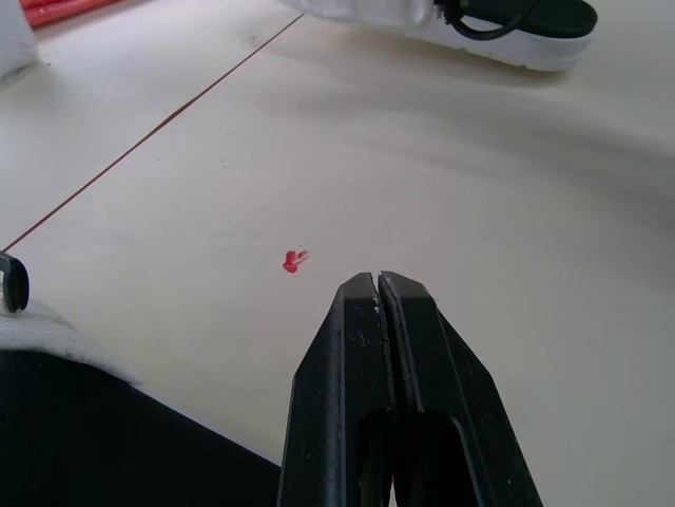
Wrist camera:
The actual distance between the sandal seen at (x=533, y=48) and pixel (x=110, y=171) is close to 10.9 in.
The range from the camera to the sandal seen at (x=533, y=48) is 10.7 in.
The direct distance between pixel (x=429, y=373) and pixel (x=37, y=90) works out to 14.3 in.
Pixel (x=373, y=123) appears at a camera distance of 10.2 in.
distance from pixel (x=247, y=54) to pixel (x=373, y=123) is roughly 5.6 in
In the real scene, pixel (x=16, y=36) and pixel (x=402, y=296) are separated by 14.9 in, point to point.
The z-distance from the camera to pixel (x=247, y=54) is 13.0 in.
